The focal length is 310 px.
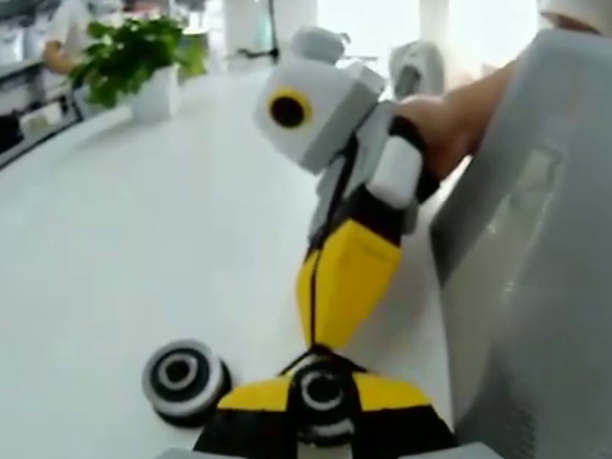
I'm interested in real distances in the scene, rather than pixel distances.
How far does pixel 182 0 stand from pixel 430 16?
145.55 inches

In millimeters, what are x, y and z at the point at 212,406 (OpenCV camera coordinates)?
(-42, 79, 118)

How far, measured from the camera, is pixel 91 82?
0.58 meters

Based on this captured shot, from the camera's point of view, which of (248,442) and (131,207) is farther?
(131,207)

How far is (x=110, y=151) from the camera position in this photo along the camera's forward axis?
0.52 metres

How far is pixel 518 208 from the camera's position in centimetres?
16.5

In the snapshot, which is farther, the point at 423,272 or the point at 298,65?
the point at 423,272

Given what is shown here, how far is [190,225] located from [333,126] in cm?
16.0

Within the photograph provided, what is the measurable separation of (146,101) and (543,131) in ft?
2.61

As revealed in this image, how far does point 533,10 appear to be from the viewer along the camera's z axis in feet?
10.04

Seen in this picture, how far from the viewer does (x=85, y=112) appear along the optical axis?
3.269 ft

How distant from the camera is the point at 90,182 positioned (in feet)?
1.29

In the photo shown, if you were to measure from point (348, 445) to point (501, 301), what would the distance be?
0.12 m

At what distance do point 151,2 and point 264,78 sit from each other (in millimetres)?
2808

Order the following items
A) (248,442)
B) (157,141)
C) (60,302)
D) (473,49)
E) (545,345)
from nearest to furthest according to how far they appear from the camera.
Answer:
(248,442) < (545,345) < (60,302) < (157,141) < (473,49)

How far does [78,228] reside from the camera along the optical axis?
281 millimetres

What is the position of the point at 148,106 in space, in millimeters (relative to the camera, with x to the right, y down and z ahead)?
(-396, -310, 672)

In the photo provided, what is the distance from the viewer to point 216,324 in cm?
17.4

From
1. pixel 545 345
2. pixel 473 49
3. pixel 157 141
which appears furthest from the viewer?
pixel 473 49

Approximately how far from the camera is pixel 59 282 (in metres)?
0.21

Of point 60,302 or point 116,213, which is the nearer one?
point 60,302

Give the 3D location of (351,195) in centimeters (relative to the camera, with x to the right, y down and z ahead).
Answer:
(2.0, -1.5, 13.9)

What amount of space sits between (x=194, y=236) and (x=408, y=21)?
5.29 meters
